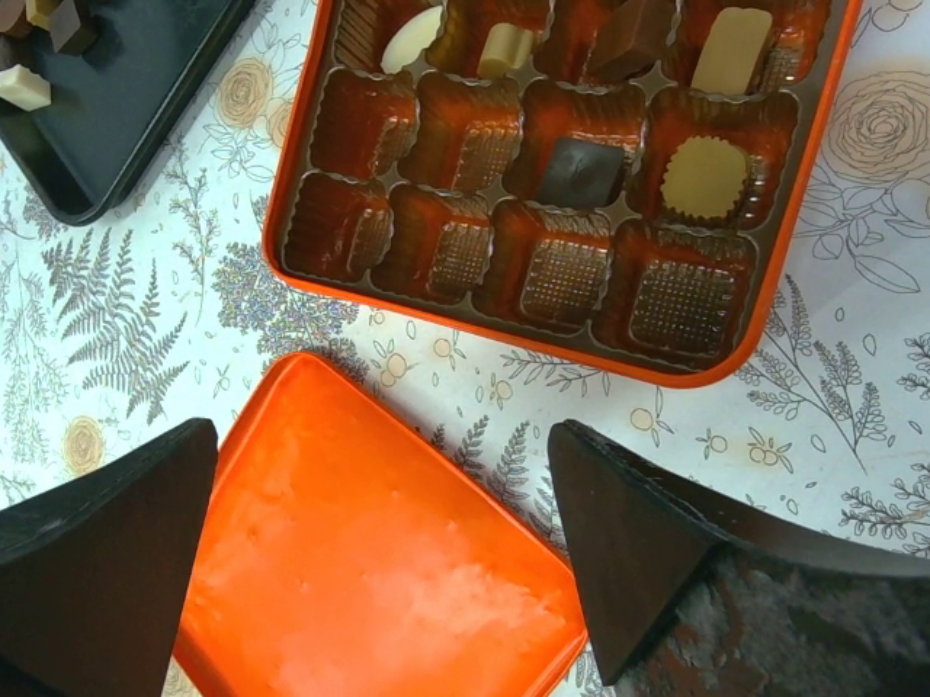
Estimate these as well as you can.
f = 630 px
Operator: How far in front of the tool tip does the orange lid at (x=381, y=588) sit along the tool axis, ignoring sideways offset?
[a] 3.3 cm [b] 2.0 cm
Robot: b
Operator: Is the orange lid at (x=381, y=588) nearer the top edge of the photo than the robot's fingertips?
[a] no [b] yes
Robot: a
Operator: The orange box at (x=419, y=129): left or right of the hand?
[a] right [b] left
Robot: a
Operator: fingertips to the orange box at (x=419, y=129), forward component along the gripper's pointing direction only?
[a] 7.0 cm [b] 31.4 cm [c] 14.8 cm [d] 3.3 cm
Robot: c
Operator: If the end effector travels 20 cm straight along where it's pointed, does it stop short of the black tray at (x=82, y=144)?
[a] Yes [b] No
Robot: a
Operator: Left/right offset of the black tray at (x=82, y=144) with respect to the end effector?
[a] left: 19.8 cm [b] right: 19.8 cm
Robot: a
